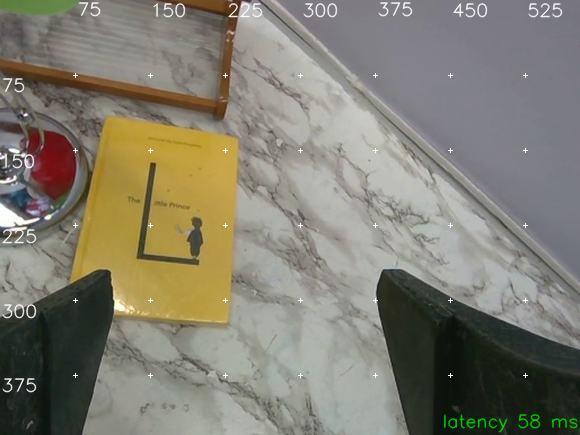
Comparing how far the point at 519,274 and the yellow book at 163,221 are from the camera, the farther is the point at 519,274.
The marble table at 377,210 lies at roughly 549 mm from the camera.
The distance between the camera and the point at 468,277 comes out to 549 mm.
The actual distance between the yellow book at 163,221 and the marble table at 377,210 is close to 258 mm.
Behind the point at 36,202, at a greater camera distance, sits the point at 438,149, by 221 mm.
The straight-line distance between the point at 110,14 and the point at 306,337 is 462 mm.
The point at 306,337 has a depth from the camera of 453 mm.
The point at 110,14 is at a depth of 549 mm.
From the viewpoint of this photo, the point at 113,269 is 407 mm away.
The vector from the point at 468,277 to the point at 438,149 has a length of 185 mm.
